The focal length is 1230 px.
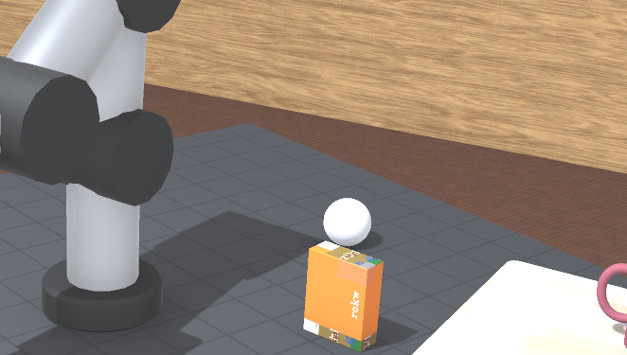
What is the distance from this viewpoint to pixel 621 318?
1.27 metres

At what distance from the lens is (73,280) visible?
123.4 centimetres

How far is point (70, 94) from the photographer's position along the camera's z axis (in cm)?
101.5

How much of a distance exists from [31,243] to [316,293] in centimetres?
37.3

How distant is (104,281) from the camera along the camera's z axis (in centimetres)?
122.3

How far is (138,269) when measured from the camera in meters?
1.28

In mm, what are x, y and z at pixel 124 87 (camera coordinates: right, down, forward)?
(-178, -85, 1164)

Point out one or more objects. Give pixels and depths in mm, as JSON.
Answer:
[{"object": "box", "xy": [343, 295], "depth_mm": 1208}, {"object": "ball", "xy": [347, 221], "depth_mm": 1429}]

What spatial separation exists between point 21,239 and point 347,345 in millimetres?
428

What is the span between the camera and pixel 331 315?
1.22 metres

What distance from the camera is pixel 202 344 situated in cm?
120.9

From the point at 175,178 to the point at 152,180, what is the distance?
1.415ft

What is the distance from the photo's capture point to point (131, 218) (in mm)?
1218

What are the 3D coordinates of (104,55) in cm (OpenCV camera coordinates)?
(-18.6, -10.9, 110.2)

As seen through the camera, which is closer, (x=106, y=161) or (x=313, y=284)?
(x=106, y=161)

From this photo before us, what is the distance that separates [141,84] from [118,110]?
36 mm
